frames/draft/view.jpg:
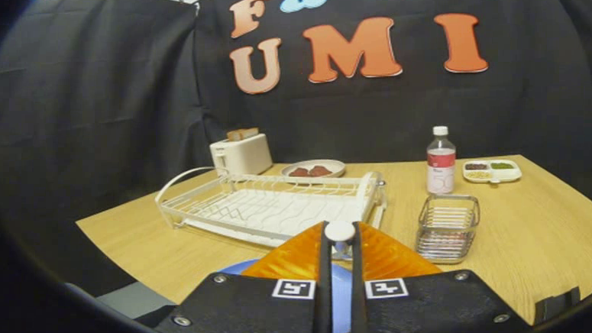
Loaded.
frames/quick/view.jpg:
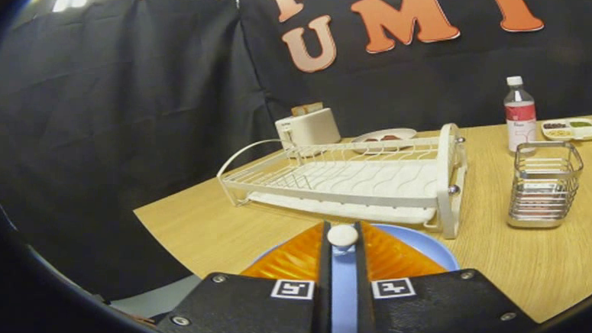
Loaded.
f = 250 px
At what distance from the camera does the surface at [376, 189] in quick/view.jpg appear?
0.426 m.
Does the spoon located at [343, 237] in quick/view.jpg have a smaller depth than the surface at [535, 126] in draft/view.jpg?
Yep.
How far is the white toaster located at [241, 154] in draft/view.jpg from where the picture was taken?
0.746 m.
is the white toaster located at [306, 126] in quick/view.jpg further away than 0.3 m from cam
Yep.
